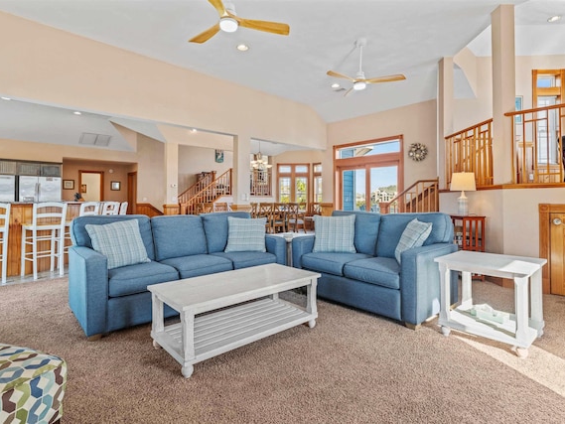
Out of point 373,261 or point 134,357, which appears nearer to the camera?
point 134,357

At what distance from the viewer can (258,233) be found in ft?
12.1

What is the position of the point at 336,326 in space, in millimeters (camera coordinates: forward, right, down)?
(2628, 468, 999)

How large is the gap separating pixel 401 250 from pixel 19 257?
205 inches

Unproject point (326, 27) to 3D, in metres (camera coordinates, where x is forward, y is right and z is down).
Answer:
(4.12, 0.60, -2.53)

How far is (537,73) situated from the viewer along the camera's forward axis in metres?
6.64

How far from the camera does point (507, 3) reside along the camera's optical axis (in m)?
3.92

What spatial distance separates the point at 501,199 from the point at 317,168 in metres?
7.57

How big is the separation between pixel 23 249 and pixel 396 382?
16.5 feet

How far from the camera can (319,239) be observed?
11.8 ft

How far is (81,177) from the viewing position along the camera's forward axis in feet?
34.5

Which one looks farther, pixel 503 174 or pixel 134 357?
pixel 503 174

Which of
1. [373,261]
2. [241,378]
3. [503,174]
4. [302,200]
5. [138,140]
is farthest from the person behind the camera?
[302,200]

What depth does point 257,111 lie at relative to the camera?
6483 mm

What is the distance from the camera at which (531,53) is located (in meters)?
6.55

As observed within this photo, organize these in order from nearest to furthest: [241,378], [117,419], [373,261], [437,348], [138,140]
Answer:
[117,419]
[241,378]
[437,348]
[373,261]
[138,140]

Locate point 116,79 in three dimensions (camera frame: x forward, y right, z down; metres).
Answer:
(4.52, -2.53, -2.01)

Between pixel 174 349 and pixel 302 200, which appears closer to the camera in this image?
pixel 174 349

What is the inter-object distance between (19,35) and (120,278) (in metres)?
3.63

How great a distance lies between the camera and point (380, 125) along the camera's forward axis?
292 inches

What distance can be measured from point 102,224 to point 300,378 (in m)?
2.33

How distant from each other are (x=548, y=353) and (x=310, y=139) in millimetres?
6476

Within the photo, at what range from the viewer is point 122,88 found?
15.0ft
